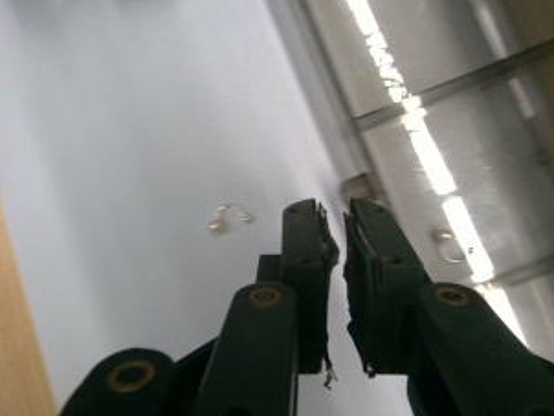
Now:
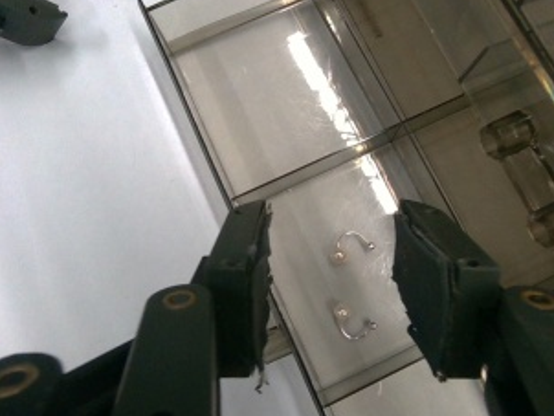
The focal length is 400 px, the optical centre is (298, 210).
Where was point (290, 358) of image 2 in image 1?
hidden
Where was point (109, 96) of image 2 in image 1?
[223, 18]
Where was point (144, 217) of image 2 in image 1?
[257, 137]
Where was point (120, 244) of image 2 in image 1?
[235, 162]
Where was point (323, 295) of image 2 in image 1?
[426, 220]
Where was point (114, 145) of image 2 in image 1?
[229, 68]
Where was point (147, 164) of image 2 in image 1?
[260, 87]
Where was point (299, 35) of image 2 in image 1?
out of view
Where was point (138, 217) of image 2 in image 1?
[252, 137]
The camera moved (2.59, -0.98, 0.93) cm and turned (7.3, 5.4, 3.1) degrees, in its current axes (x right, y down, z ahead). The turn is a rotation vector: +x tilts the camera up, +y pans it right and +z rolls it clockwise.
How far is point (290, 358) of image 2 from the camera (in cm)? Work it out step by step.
In image 1: hidden, so can't triangulate
Depth ≈ 14.1 cm
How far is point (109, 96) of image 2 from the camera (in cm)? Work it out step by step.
In image 1: (223, 18)
Lens distortion: small
With the camera's turn undone = (223, 18) rotated by (-7.3, -5.4, -3.1) degrees = (179, 79)
Disparity in x = 179 - 109 = 70 px
Pixels from centre = 179 - 298 = -119 px
Depth = (focal length · move right - pixels from centre · move ahead) / disparity = (400 · 2.59 - (-119) · 0.93) / 70 = (1036 - (-110.67)) / 70 = 1146.67 / 70 = 16.4 cm
